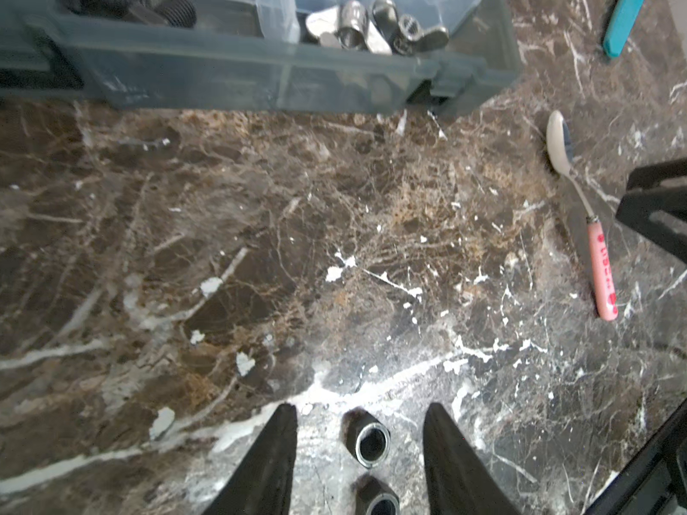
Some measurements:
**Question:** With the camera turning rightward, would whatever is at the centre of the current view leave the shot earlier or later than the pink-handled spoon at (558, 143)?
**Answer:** earlier

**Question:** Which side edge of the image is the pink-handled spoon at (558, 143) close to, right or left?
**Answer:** right

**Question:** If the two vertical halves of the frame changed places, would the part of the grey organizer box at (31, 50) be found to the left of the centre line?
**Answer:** no

